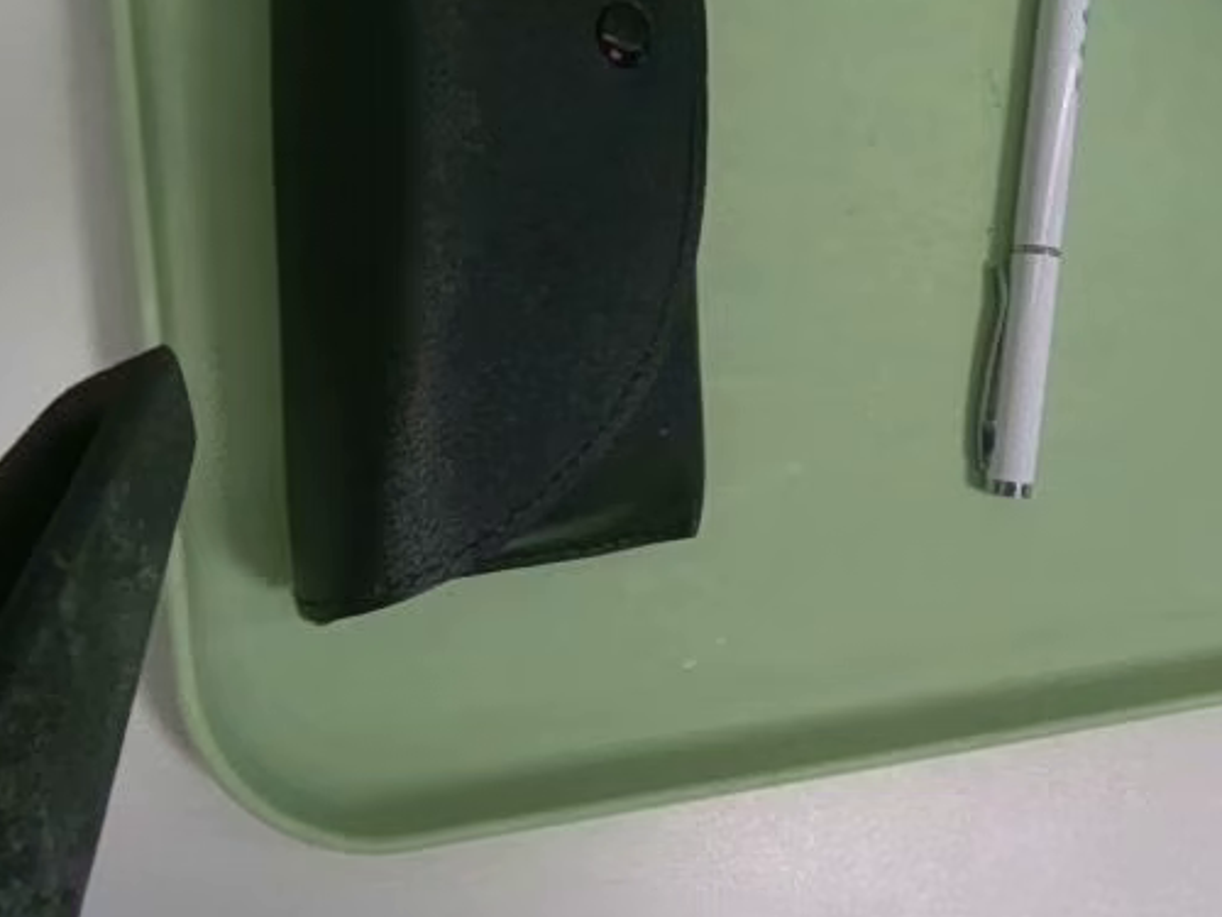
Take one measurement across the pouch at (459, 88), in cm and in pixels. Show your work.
Real size ≈ 6.8 cm
Opposite edges: (271, 92), (706, 84)
Size in the image = √((706 − 271)² + (92 − 84)²) = 435 px
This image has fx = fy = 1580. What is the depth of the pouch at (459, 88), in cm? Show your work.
Distance from the camera = focal length × real size / size in the image = 1580 × 6.8 / 435 = 24.7 cm
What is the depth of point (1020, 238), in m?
0.299
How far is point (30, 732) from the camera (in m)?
0.089
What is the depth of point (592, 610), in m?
0.281
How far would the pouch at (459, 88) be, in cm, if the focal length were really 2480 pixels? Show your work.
Distance from the camera = focal length × real size / size in the image = 2480 × 6.8 / 435 = 38.8 cm
